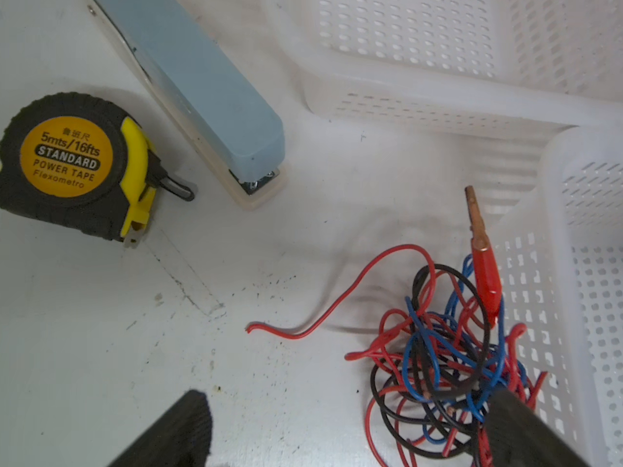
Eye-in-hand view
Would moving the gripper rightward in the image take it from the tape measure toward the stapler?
Yes
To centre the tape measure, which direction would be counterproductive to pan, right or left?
Right
